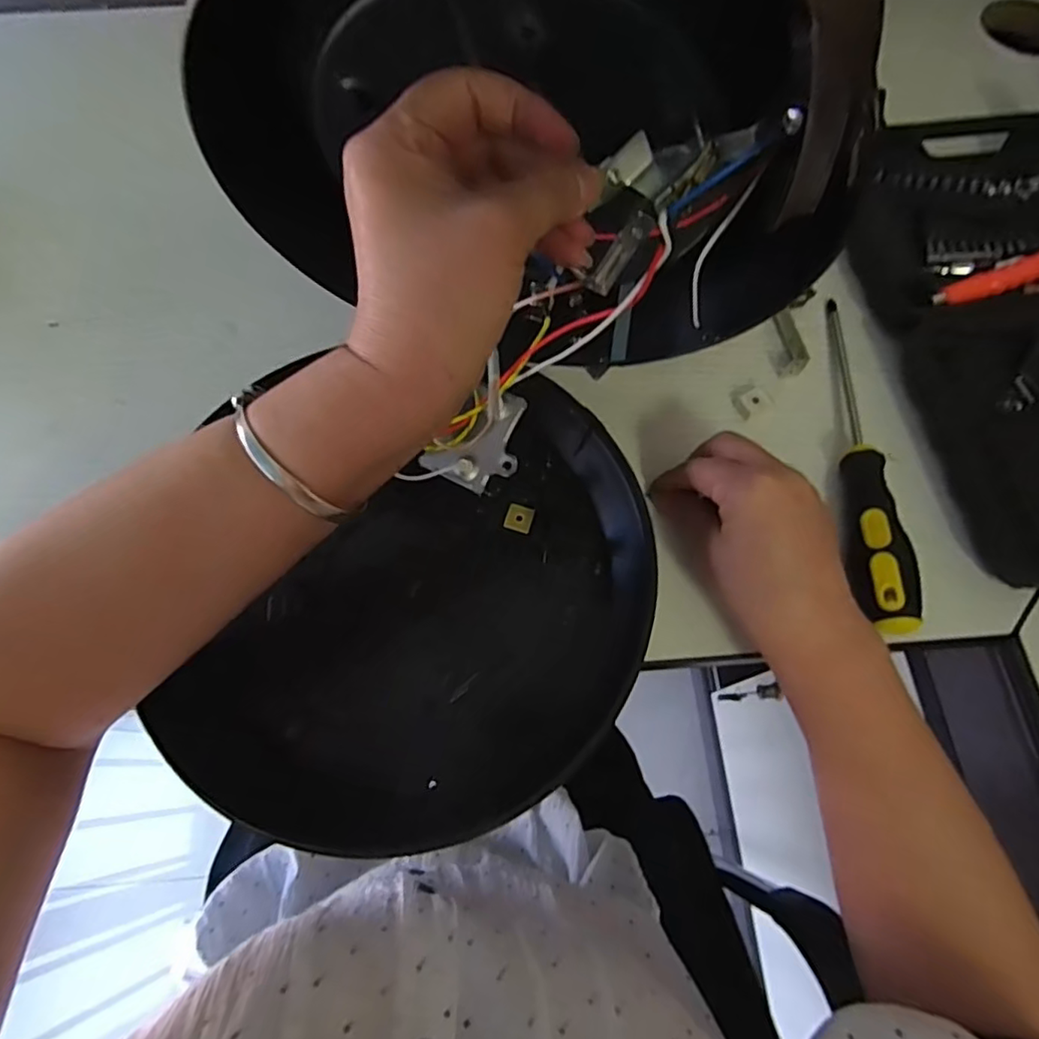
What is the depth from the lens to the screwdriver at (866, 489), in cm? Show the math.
Edge pixels: (826, 315), (922, 622)
True span parallel to the image plane: about 18.5 cm
Span in the image = sqrt((922 - 826)^2 + (622 - 315)^2) = 322 px
Focal length: about 600 px
Depth = focal length * true span / span in the image = 600 * 18.5 / 322 = 34.5 cm
